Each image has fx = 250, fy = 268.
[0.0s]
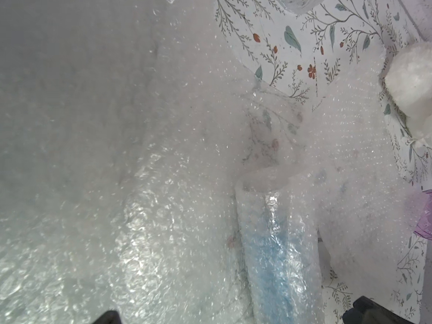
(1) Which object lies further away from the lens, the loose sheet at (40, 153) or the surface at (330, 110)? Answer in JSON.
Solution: {"answer": "surface at (330, 110)"}
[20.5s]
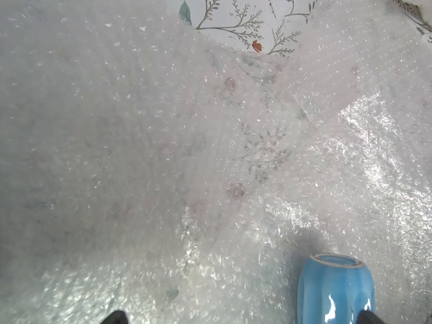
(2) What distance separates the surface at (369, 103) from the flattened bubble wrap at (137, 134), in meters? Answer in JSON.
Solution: {"answer_m": 0.264}
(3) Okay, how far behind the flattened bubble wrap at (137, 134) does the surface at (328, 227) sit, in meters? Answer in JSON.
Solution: {"answer_m": 0.036}
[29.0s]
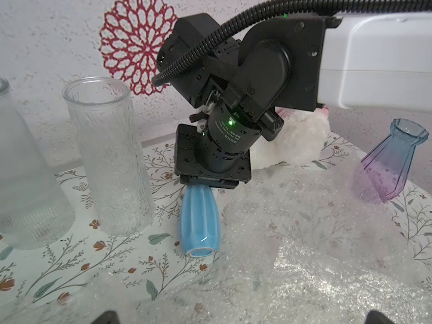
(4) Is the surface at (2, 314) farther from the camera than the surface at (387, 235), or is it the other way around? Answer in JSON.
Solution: {"answer": "surface at (387, 235)"}
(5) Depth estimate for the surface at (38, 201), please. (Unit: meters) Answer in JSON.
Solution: {"answer_m": 0.343}
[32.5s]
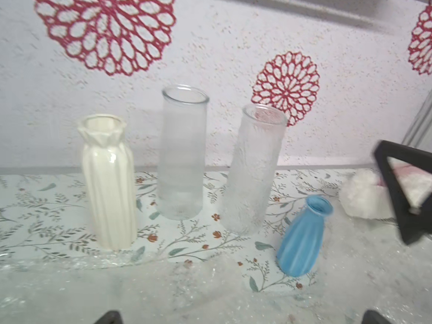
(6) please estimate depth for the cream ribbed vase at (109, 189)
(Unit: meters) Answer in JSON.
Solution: {"answer_m": 0.317}
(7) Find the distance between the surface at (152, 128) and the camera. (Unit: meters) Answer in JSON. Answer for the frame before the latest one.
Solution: {"answer_m": 0.590}
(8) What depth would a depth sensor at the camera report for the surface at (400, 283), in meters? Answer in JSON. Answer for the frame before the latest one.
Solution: {"answer_m": 0.340}
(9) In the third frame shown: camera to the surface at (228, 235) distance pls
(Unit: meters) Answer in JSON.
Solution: {"answer_m": 0.392}
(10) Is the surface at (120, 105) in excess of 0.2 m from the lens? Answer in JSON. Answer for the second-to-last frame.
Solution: {"answer": true}
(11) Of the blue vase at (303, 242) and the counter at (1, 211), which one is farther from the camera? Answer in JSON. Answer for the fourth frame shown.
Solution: {"answer": "counter"}
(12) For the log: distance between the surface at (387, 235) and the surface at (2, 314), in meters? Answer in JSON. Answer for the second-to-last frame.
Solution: {"answer_m": 0.554}
